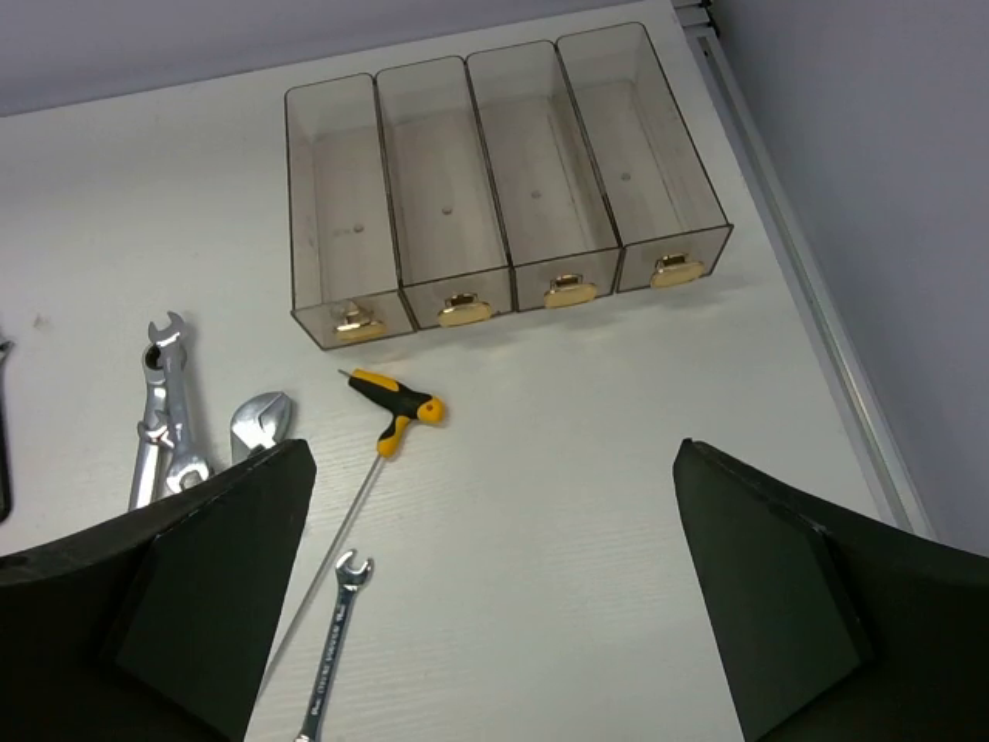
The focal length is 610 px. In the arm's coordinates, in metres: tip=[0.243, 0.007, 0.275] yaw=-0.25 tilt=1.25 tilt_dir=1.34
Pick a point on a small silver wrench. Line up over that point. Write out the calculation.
Small silver wrench: pixel (351, 580)
Spot straight below the gripper: (526, 560)
Error right in the picture ≈ -0.118 m
Error up in the picture ≈ -0.012 m
Picture right, in the arm's axes = (cos(yaw), sin(yaw)) = (cos(-0.25), sin(-0.25)) = (0.969, -0.247)
Picture up, in the arm's axes = (-sin(yaw), cos(yaw)) = (0.247, 0.969)
Move = error right * picture right + error up * picture up = -0.118 * (0.969, -0.247) + (-0.012) * (0.247, 0.969) = (-0.117, 0.018) m
Goal = tip + move = (0.243, 0.007) + (-0.117, 0.018) = (0.126, 0.025) m
Distance to move = sqrt((-0.117)^2 + 0.018^2) = 0.118 m
Lined up before the move (within 0.02 m)? 0.118 >= 0.02, so no
